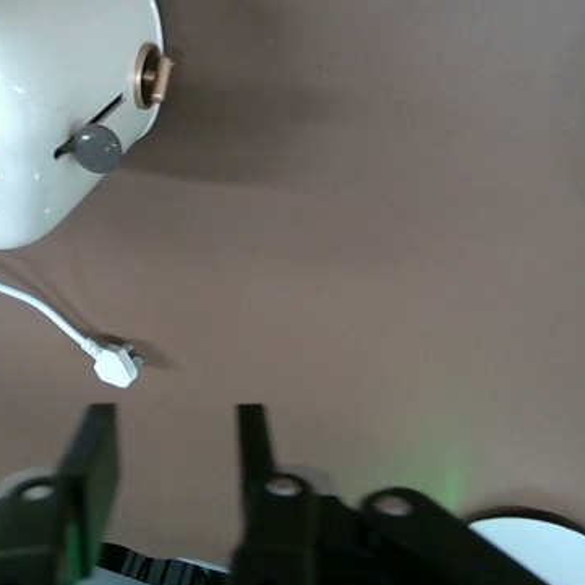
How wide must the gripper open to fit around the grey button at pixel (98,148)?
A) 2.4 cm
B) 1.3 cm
A
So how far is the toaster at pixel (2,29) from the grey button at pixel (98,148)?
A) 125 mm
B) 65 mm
B
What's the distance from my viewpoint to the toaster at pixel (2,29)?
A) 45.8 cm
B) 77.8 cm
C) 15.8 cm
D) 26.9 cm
D
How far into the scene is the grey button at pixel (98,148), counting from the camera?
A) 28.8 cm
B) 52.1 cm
A
